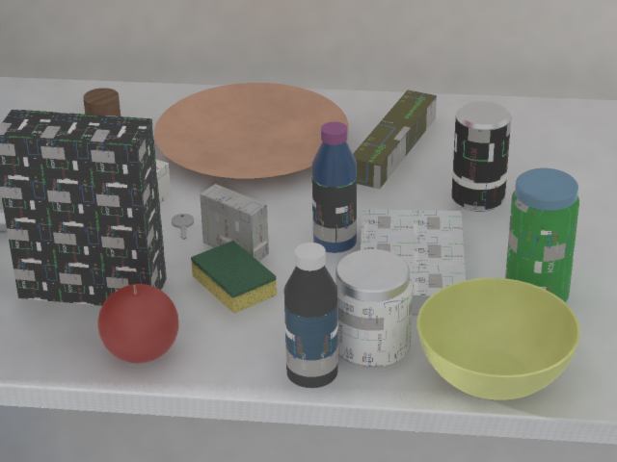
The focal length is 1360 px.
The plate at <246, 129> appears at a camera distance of 1.84 m.
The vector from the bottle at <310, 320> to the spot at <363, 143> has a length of 0.44 m.
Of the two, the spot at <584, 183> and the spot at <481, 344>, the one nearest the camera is the spot at <481, 344>.
